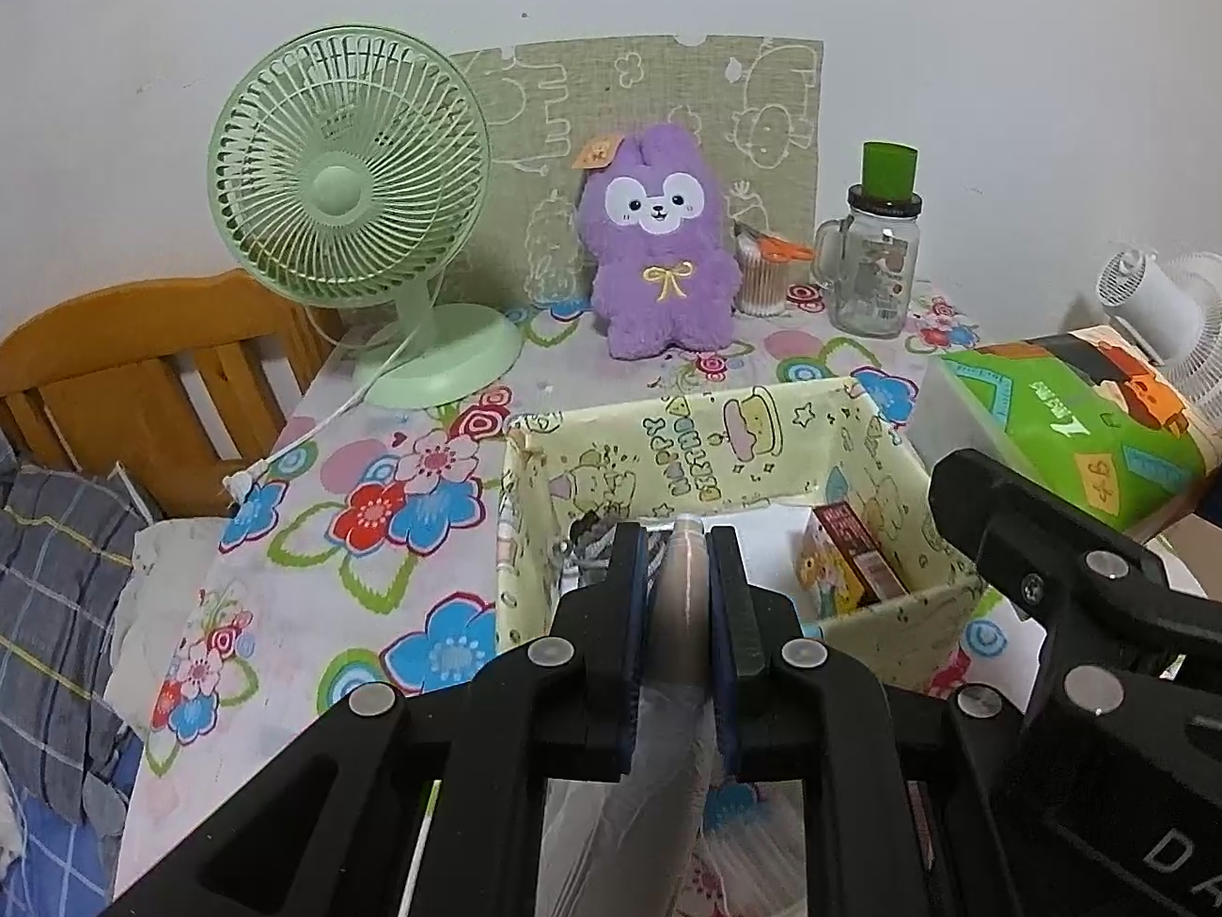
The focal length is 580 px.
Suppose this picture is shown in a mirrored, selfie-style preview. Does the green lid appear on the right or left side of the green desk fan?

Left

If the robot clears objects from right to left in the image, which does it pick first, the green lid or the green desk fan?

The green lid

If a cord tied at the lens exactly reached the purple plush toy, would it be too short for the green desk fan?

No

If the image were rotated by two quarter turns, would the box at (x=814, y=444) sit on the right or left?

Left

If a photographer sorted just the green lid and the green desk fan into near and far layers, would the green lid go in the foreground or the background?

The background

